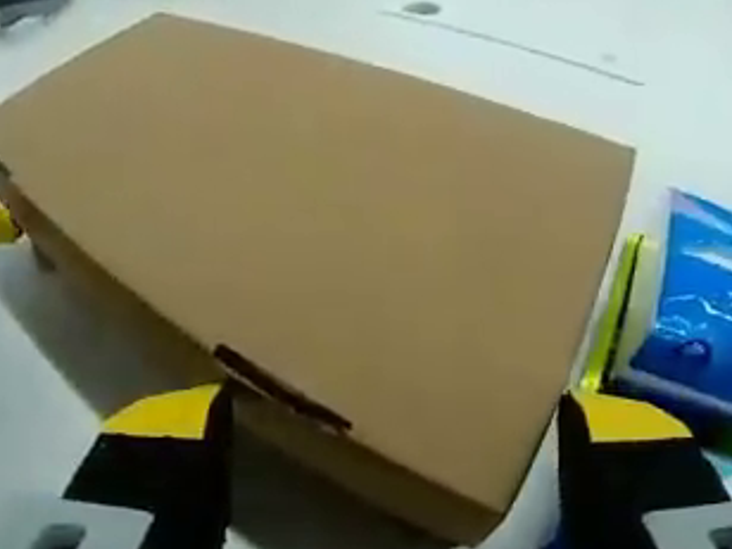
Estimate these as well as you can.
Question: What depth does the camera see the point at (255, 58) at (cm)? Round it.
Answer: around 22 centimetres

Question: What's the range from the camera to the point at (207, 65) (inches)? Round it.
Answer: around 8 inches

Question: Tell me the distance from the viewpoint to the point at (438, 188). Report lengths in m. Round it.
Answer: around 0.16 metres

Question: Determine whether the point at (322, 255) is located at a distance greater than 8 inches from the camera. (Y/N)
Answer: N

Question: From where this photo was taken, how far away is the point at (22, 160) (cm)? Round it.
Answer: around 17 centimetres

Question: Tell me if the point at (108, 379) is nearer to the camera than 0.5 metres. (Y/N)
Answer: Y

